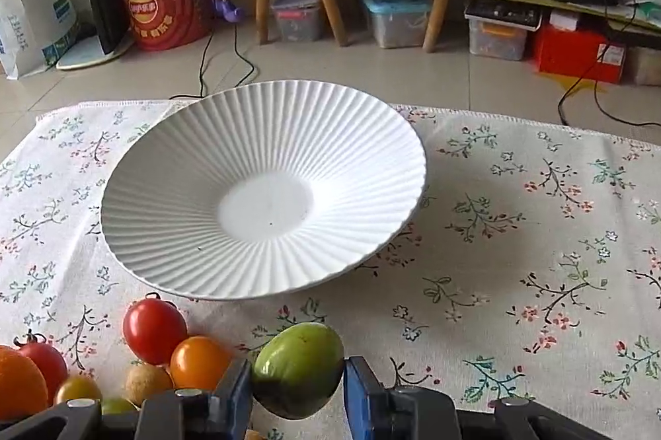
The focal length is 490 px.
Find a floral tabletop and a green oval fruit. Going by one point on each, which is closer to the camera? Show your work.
Floral tabletop: at (597, 269), depth ≈ 26.8 cm
Green oval fruit: at (299, 369), depth ≈ 13.7 cm
Compare the depths: 13.7 < 26.8
Answer: green oval fruit
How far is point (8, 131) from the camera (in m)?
1.164
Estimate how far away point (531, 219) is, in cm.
30.3
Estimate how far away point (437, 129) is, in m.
0.367
